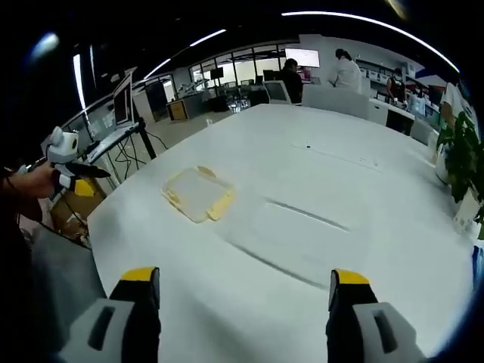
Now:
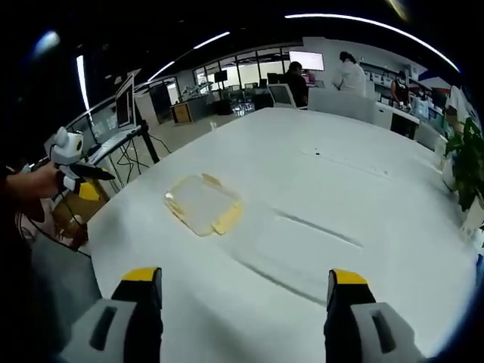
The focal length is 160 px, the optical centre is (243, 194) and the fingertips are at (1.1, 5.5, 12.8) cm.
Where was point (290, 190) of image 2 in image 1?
[281, 180]
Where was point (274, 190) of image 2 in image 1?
[266, 180]
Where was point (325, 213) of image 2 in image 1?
[314, 201]
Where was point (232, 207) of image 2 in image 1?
[225, 196]
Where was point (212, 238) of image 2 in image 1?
[206, 224]
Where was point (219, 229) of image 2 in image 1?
[213, 215]
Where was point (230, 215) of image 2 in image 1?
[223, 202]
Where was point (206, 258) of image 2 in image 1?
[201, 242]
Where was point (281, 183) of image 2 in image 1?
[273, 174]
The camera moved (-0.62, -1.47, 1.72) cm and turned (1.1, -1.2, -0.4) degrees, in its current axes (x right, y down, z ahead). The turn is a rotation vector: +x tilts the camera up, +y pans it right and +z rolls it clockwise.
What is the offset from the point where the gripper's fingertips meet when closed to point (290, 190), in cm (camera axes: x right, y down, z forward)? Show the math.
Same point in image 1: (281, 180)
Lens distortion: small
With the camera's turn undone = (281, 180) rotated by (-1.1, 1.2, 0.4) degrees = (285, 183)
Shift in y = 183 - 190 = -7 px, too small to triangulate
Depth by eye ≈ 30.7 cm
Right of the camera ≈ 9.4 cm
Down from the camera ≈ -0.7 cm
Offset = (right, down, depth) - fingertips = (9.4, -0.7, 30.7) - (1.1, 5.5, 12.8) = (8.3, -6.2, 17.9) cm
Between the fingers? no
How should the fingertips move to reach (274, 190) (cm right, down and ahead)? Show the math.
Same point in image 1: (266, 180)
Lens distortion: small
With the camera's turn undone = (266, 180) rotated by (-1.1, 1.2, 0.4) degrees = (269, 183)
Shift in y = 183 - 190 = -7 px, too small to triangulate
Depth by eye ≈ 31.4 cm
Right of the camera = (x - centre x) * depth / focal length = (274 - 243) * 31.4 / 160 = 6.1 cm
Down from the camera = (y - centre y) * depth / focal length = (190 - 194) * 31.4 / 160 = -0.8 cm
Offset = (right, down, depth) - fingertips = (6.1, -0.8, 31.4) - (1.1, 5.5, 12.8) = (5.0, -6.3, 18.6) cm
Between the fingers? no
